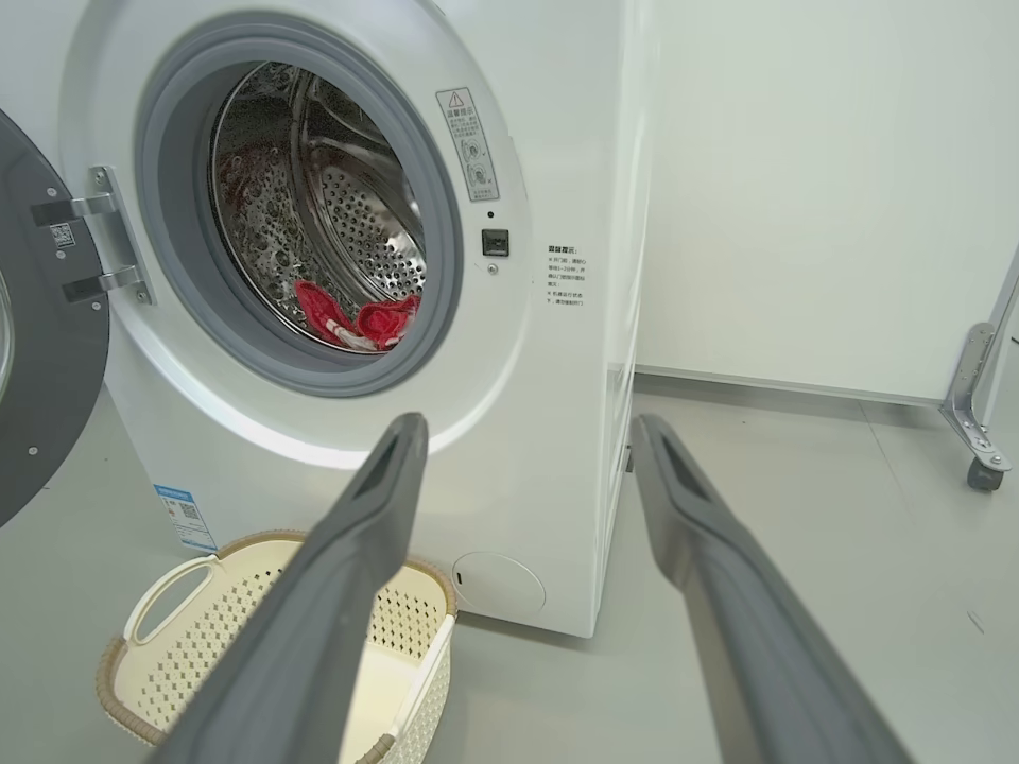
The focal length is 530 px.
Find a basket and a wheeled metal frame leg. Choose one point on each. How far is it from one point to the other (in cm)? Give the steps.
Basket: at (156, 664), depth ≈ 44.7 cm
Wheeled metal frame leg: at (987, 470), depth ≈ 74.3 cm
Offset in the image plane ≈ 101.6 cm
Depth offset = 74.3 - 44.7 = 29.6 cm
Straight-line distance = √(offset in the image plane² + depth offset²) = √(101.6² + 29.6²) = 105.8 cm
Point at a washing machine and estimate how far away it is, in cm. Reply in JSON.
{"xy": [270, 210], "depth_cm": 69.9}
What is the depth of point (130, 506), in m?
0.80
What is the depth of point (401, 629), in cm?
53.8
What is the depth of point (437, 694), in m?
0.44
